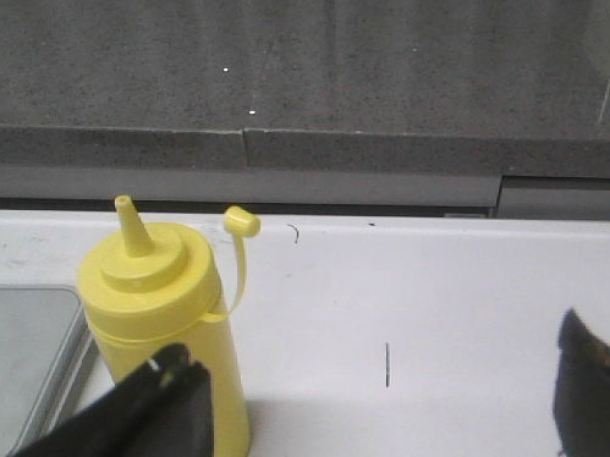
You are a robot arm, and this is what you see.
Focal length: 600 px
Should the TCP slide left or right to align with the bottle located at 148,281? Answer: Left
What's the z-distance of the bottle located at 148,281 from the camera, in inches? A rough figure will do. Answer: 10in
